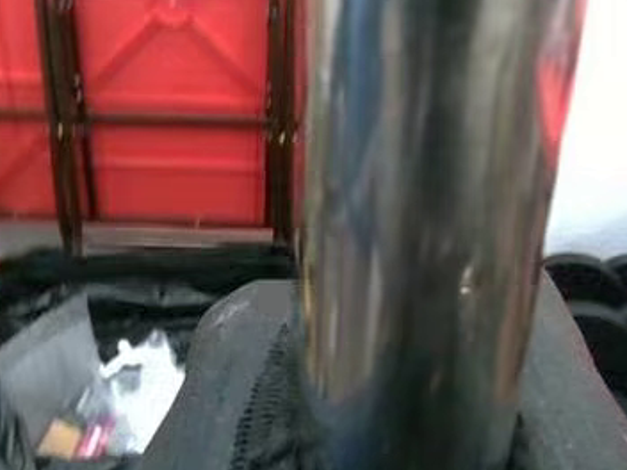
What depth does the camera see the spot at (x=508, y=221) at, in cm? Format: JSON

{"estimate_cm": 5.8}

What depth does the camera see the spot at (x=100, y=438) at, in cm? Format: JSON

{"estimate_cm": 97.7}

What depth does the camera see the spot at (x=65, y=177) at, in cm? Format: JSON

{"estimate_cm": 124.9}

